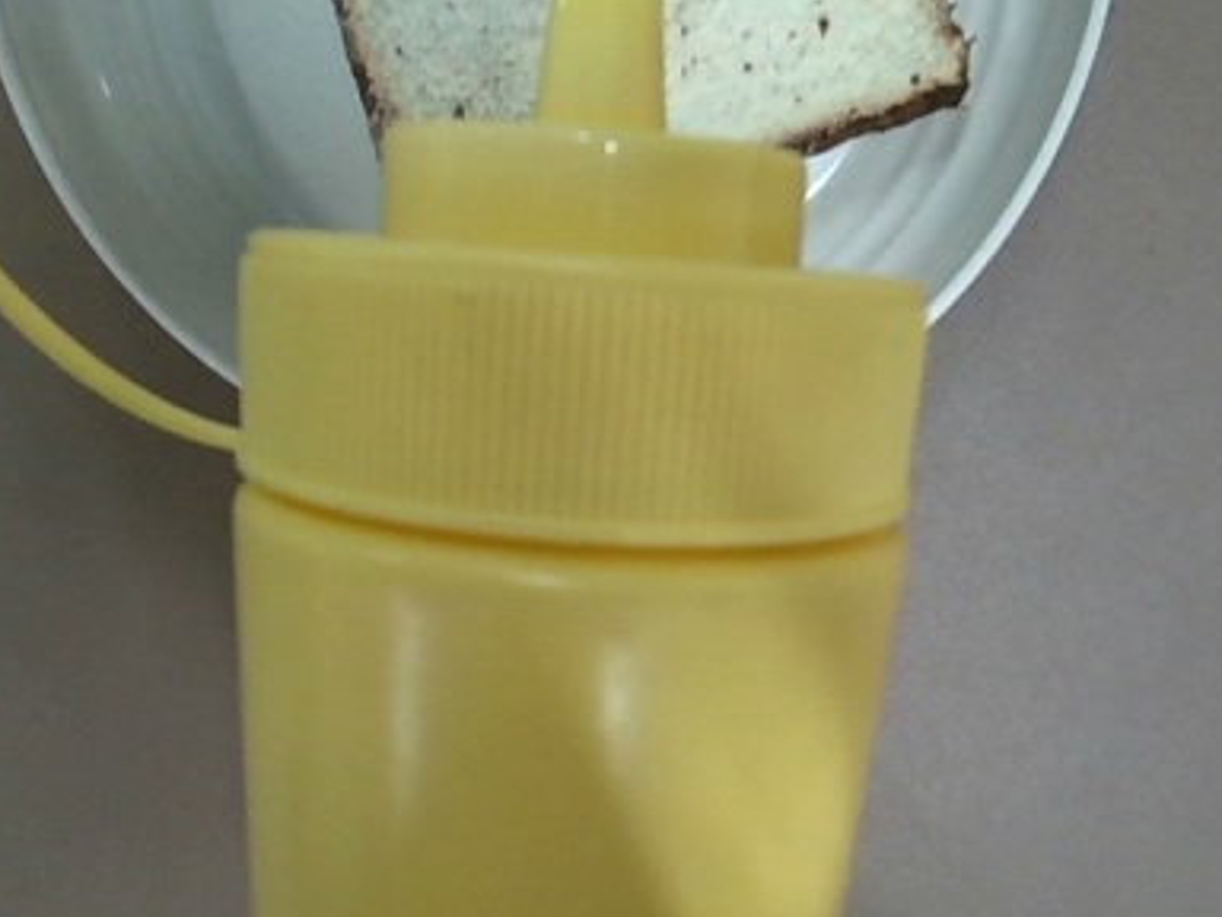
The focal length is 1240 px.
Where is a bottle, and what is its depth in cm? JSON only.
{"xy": [577, 453], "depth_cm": 7.9}
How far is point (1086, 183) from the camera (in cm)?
24.2
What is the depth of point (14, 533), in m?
0.260
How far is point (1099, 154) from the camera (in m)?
0.241
